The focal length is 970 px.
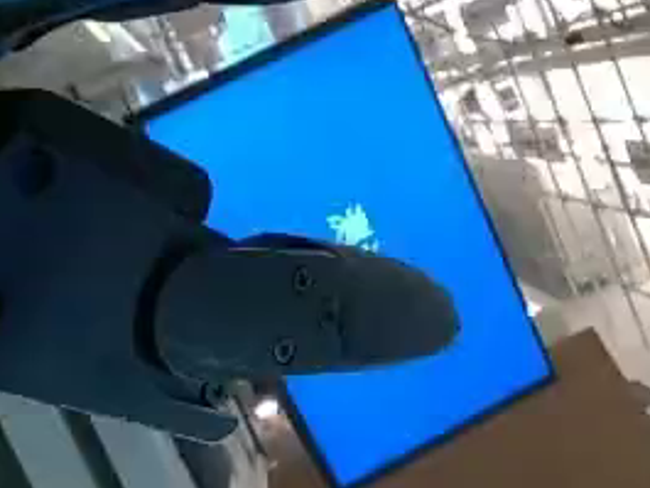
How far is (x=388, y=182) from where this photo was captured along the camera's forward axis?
46.76 inches

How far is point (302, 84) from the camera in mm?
1139

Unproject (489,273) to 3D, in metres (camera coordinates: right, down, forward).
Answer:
(0.215, 0.038, 1.248)

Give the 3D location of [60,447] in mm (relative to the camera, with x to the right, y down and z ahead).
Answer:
(-278, 214, 1058)

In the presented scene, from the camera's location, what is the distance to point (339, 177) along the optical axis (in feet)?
3.840

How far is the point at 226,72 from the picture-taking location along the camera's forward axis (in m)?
1.119

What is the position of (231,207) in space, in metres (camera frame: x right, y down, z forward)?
(-0.107, -0.044, 1.146)

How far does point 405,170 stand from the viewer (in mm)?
1190

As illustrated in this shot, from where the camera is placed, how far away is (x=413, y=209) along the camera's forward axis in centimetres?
120.3

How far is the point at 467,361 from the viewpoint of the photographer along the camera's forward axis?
1.268m

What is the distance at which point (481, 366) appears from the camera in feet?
4.181

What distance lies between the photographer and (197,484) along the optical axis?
3.763ft
